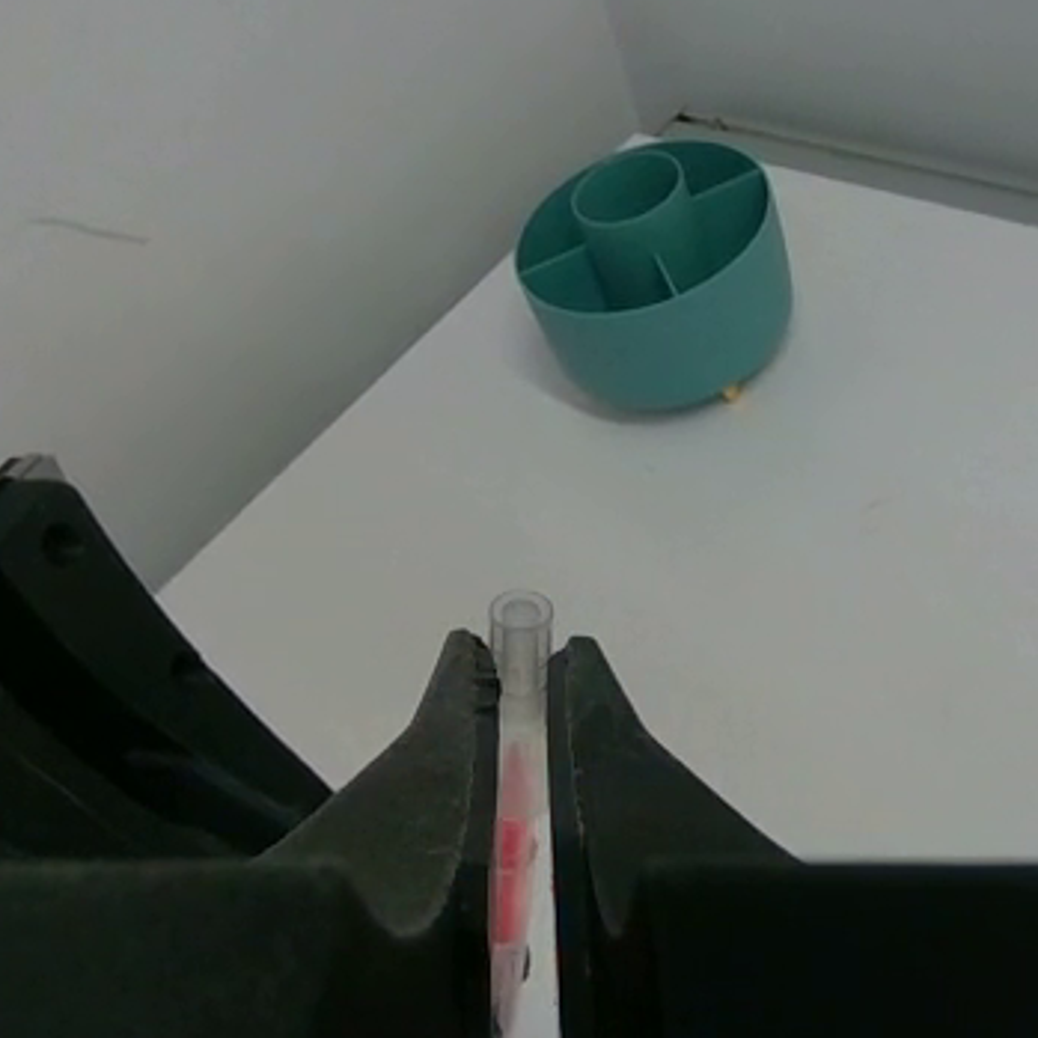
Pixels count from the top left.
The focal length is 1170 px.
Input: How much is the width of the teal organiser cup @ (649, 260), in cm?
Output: 13.7
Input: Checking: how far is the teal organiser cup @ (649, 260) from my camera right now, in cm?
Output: 62.6
